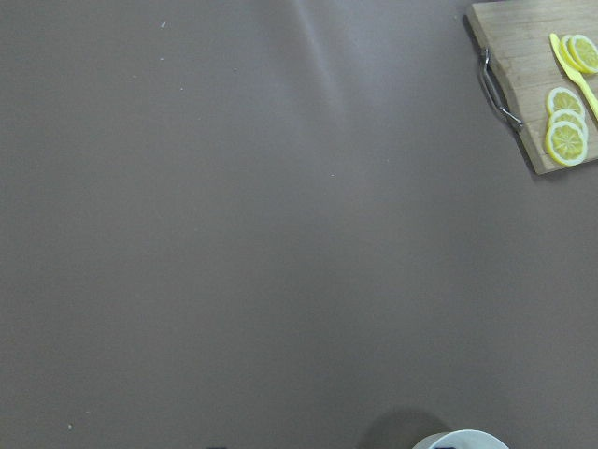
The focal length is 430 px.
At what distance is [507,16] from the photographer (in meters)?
0.543

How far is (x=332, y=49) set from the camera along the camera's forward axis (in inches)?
19.17

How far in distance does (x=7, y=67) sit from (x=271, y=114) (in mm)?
249

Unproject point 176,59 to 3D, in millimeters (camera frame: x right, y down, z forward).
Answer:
(-125, -170, 441)

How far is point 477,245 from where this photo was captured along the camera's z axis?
46.6 cm

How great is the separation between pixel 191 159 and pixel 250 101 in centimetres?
8.9

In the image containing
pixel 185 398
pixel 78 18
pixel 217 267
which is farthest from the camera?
pixel 78 18

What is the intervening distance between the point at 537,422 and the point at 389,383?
0.162 meters

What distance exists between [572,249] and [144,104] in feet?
1.600

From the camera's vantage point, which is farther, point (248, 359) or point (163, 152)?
point (163, 152)

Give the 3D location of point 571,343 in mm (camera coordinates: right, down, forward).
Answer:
(290, 124, 462)

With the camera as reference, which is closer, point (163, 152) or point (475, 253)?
point (163, 152)

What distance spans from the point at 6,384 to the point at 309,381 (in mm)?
246

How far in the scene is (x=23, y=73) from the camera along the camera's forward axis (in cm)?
40.3

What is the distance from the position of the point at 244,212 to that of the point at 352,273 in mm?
121

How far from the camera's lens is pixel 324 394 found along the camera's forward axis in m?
0.393

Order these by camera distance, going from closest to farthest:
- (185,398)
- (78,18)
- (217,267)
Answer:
1. (185,398)
2. (217,267)
3. (78,18)

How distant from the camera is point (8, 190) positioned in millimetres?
375

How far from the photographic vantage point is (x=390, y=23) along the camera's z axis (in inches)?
20.25

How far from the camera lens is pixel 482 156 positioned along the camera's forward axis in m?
0.496

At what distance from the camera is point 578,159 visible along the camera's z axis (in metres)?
0.508

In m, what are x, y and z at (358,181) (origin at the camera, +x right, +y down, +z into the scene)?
(0.061, -0.048, 0.453)
